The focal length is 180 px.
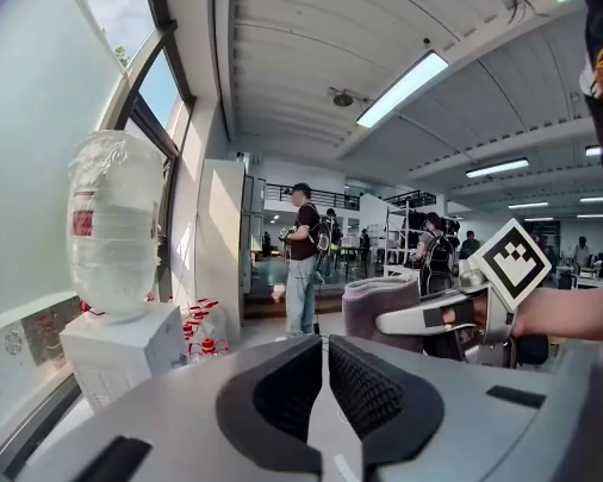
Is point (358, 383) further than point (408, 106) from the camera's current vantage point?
No

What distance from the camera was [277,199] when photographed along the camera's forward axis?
395.5 cm

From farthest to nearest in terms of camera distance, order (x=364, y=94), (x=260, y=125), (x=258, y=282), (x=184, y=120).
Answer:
(x=258, y=282), (x=260, y=125), (x=364, y=94), (x=184, y=120)

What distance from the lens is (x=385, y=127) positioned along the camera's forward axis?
225.0 cm

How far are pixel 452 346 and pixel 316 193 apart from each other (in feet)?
12.679

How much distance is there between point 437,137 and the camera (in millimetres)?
2102

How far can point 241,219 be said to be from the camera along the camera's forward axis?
1.836m

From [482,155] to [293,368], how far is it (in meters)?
3.789

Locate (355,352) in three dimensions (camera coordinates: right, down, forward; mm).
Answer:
(26, 57, 79)

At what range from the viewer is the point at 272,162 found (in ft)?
12.570

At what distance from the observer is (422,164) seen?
10.162 feet

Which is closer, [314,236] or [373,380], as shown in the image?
[373,380]

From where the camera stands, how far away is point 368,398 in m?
0.062

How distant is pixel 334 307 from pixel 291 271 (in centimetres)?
152.0

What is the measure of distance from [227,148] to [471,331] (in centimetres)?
322.3

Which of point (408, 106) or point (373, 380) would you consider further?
point (408, 106)

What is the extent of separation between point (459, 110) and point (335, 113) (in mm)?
1645

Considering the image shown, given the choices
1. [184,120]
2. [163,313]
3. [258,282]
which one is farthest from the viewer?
[258,282]

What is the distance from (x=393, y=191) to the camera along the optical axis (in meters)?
4.055

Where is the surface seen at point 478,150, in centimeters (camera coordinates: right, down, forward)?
(288.6, -157.0, 198.3)

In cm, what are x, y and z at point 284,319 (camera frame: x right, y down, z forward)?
(-26.3, 112.6, 245.8)

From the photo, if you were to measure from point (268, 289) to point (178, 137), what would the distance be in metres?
2.539

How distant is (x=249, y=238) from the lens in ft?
6.794
